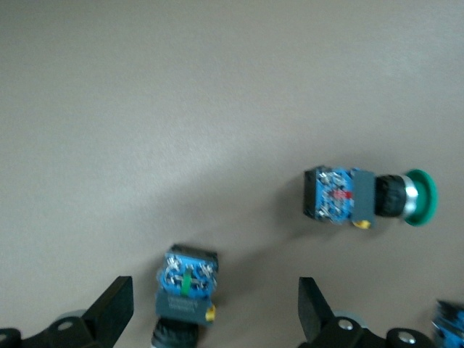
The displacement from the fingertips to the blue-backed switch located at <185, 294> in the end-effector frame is 2 centimetres to the left, 1 centimetre down and 1 centimetre forward.
